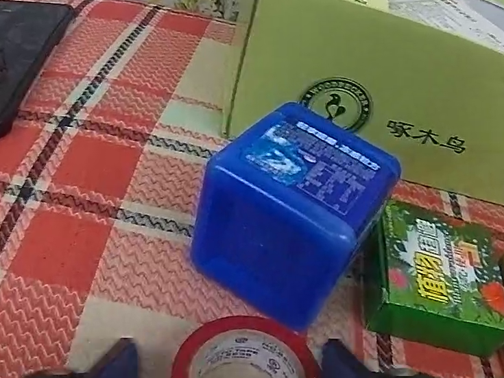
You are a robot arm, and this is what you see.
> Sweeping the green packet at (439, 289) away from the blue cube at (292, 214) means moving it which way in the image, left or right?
right
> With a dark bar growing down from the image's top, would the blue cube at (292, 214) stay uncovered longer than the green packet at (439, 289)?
no
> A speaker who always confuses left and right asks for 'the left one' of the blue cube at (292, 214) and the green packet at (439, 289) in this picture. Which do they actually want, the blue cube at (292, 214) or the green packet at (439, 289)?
the green packet
